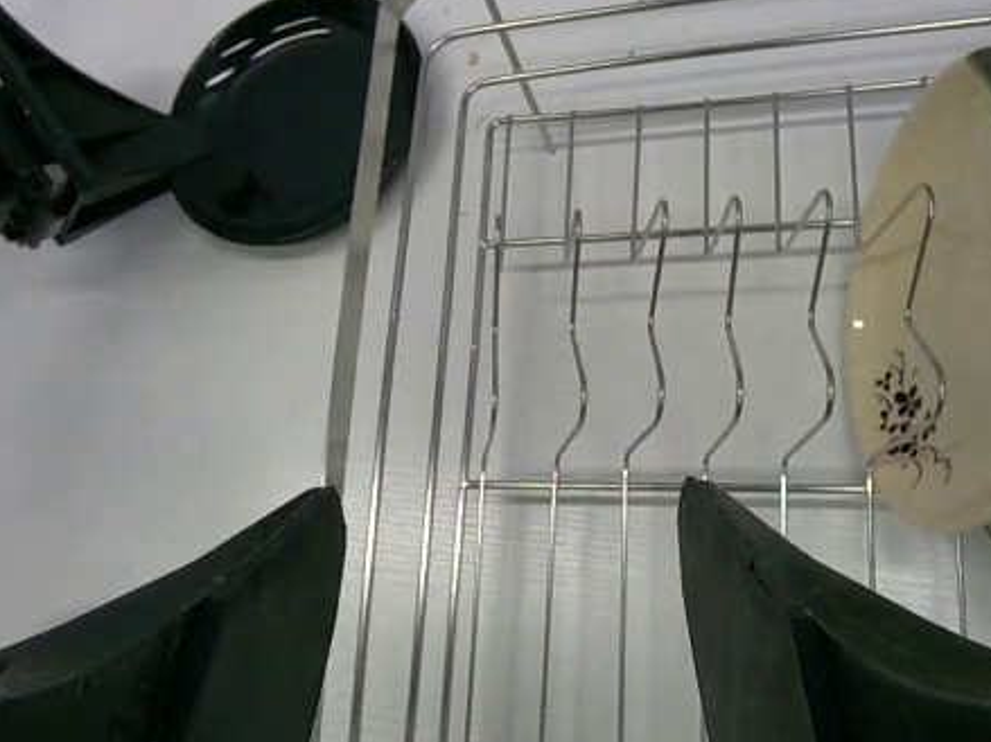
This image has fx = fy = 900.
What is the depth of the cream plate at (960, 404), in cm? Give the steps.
Actual size: about 14.2 cm
Edge pixels: (962, 528), (987, 48)
Size in pixels = sqrt((987 - 962)^2 + (528 - 48)^2) = 481 px
Depth = focal length * actual size / size in pixels = 900 * 14.2 / 481 = 26.6 cm
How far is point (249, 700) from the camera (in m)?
0.100
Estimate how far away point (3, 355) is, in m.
0.491
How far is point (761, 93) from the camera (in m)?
0.408
